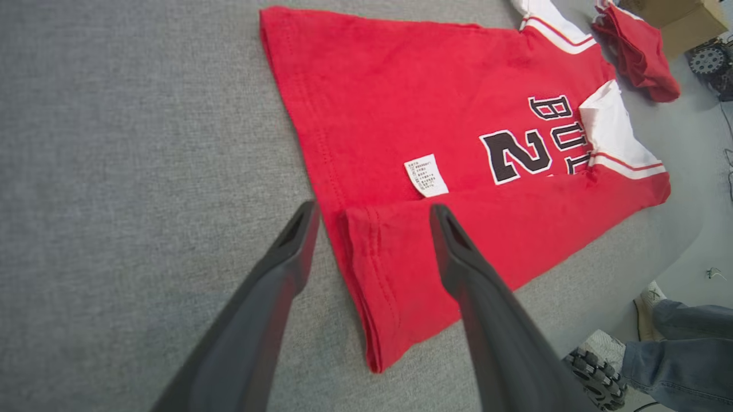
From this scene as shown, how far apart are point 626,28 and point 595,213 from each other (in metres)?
0.315

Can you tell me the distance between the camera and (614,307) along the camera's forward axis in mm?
285

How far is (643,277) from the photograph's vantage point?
321 millimetres

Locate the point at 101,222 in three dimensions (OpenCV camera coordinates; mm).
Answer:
(-119, 12, 122)

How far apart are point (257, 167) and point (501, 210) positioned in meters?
0.172

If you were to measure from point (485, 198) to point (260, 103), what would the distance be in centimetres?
16.5

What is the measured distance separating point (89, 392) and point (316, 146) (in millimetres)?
154

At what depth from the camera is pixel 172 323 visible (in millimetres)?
126

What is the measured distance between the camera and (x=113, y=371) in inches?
4.49

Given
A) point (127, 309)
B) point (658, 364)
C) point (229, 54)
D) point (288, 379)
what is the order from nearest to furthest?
point (127, 309) → point (288, 379) → point (229, 54) → point (658, 364)

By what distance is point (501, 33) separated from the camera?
0.854ft

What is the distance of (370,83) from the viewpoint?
192 mm

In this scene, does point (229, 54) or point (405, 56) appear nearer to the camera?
point (229, 54)

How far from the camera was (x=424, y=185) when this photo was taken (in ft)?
0.623

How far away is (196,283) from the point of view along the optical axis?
13.2 cm

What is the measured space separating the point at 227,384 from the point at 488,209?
0.627 ft

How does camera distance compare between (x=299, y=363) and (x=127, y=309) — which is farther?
(x=299, y=363)

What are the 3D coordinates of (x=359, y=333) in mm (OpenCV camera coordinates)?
(-3, 79, 160)

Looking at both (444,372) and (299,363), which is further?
(444,372)

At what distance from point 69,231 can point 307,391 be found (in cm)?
13.5

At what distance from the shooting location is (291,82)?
170 mm

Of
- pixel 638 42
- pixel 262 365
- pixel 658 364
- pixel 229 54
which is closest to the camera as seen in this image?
pixel 262 365

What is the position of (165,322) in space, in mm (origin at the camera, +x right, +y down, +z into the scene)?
(-91, 57, 125)
